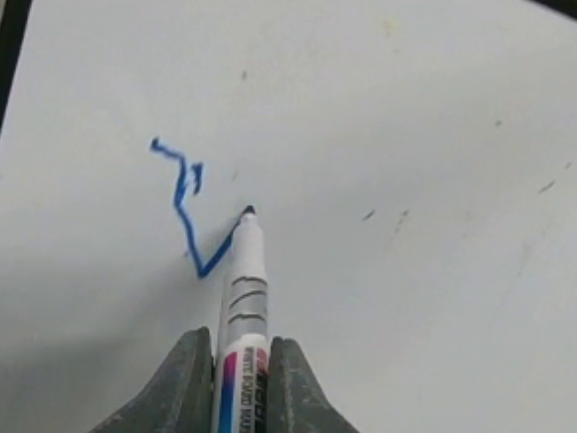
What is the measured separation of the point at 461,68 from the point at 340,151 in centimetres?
3.7

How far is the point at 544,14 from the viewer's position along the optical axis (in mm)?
197

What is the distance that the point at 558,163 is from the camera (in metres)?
0.21

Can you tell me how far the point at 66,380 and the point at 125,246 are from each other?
40 mm

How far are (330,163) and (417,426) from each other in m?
0.09

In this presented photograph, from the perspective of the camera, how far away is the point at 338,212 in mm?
200

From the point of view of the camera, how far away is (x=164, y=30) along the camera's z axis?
0.17 metres

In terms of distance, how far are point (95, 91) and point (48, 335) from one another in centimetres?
6.1

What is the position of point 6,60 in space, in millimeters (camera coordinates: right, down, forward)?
(-60, -33, 165)

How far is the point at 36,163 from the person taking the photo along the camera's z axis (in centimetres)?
17.4

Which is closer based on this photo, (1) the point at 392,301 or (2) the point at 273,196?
(2) the point at 273,196

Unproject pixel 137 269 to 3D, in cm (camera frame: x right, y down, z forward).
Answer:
(-3.7, 1.3, 19.0)

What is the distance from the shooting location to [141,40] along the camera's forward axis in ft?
0.56

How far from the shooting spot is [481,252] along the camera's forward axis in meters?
0.22

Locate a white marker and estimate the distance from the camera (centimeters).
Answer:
(244, 301), 15.9 centimeters

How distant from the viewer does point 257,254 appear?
0.18 metres

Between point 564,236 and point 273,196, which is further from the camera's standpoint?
point 564,236

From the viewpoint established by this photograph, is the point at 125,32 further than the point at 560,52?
No
